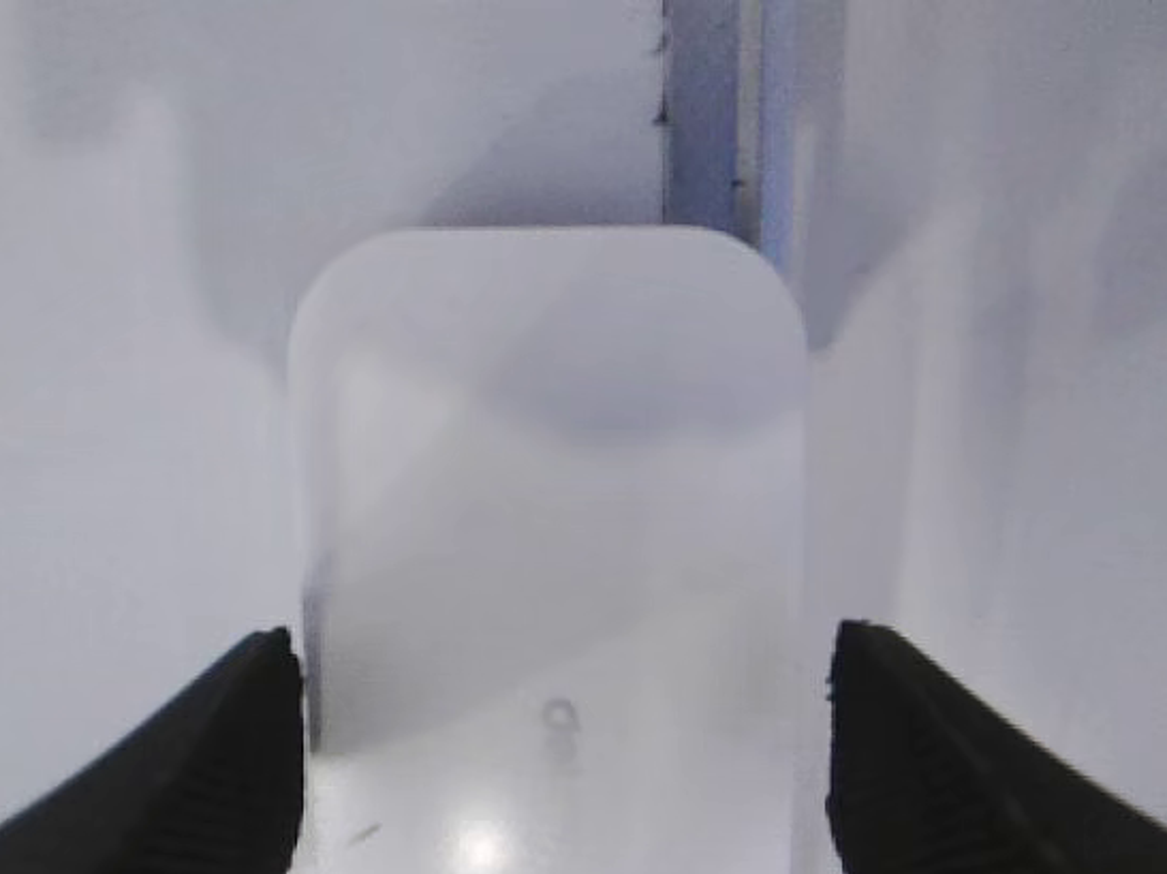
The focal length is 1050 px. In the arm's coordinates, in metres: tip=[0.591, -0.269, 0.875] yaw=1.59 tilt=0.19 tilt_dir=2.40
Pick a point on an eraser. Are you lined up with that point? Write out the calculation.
Eraser: at (550, 494)
Where the gripper would land: (551, 646)
Error right in the picture ≈ 0.000 m
Error up in the picture ≈ 0.019 m
Picture right, in the arm's axes = (cos(yaw), sin(yaw)) = (cos(1.59), sin(1.59)) = (-0.019, 1.000)
Picture up, in the arm's axes = (-sin(yaw), cos(yaw)) = (-1.000, -0.019)
Move = error right · picture right + error up · picture up = 0.000 · (-0.019, 1.000) + 0.019 · (-1.000, -0.019) = (-0.019, 0.000) m
Target = tip + move = (0.591, -0.269) + (-0.019, 0.000) = (0.572, -0.269) m
Length of the move = √((-0.019)² + 0.000²) = 0.019 m
Lined up (within 0.02 m)? 0.019 < 0.02, so yes
